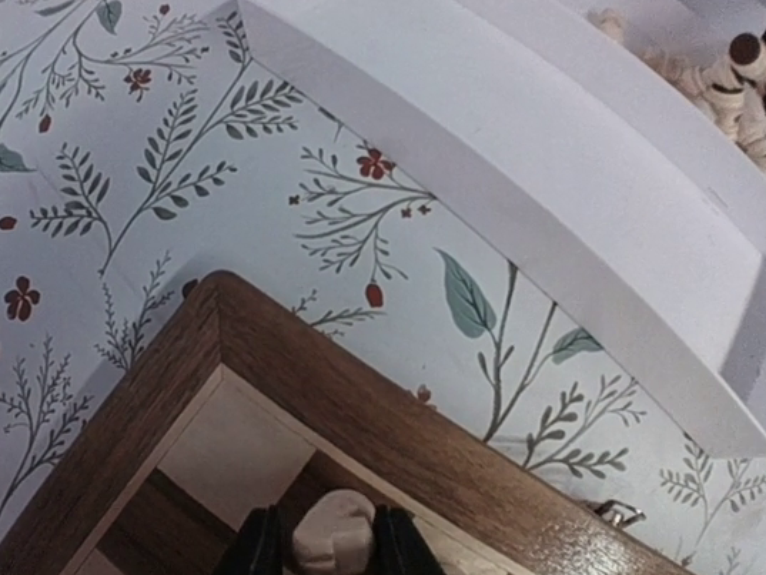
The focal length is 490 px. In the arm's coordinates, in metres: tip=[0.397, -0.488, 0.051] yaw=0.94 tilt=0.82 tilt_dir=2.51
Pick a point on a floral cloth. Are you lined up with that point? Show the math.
Floral cloth: at (89, 149)
Where the gripper would land if it went straight down: (328, 525)
Error right in the image ≈ -0.100 m
Error up in the image ≈ 0.131 m
Image right, in the arm's axes = (cos(yaw), sin(yaw)) = (cos(0.94), sin(0.94)) = (0.590, 0.808)
Image up, in the arm's axes = (-sin(yaw), cos(yaw)) = (-0.808, 0.590)
Move = error right × image right + error up × image up = -0.100 × (0.590, 0.808) + 0.131 × (-0.808, 0.590) = (-0.165, -0.004) m
Goal = tip + move = (0.397, -0.488) + (-0.165, -0.004) = (0.232, -0.492) m
Length of the move = √((-0.165)² + (-0.004)²) = 0.165 m
Lined up (within 0.02 m)? 0.165 ≥ 0.02, so no
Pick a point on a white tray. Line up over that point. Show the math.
White tray: at (585, 170)
Where the gripper would land if it went straight down: (328, 525)
Error right in the image ≈ 0.104 m
Error up in the image ≈ 0.120 m
Image right, in the arm's axes = (cos(yaw), sin(yaw)) = (cos(0.94), sin(0.94)) = (0.590, 0.808)
Image up, in the arm's axes = (-sin(yaw), cos(yaw)) = (-0.808, 0.590)
Move = error right × image right + error up × image up = 0.104 × (0.590, 0.808) + 0.120 × (-0.808, 0.590) = (-0.036, 0.155) m
Goal = tip + move = (0.397, -0.488) + (-0.036, 0.155) = (0.361, -0.333) m
Length of the move = √((-0.036)² + 0.155²) = 0.159 m
Lined up to begin with (within 0.02 m)? 0.159 ≥ 0.02, so no
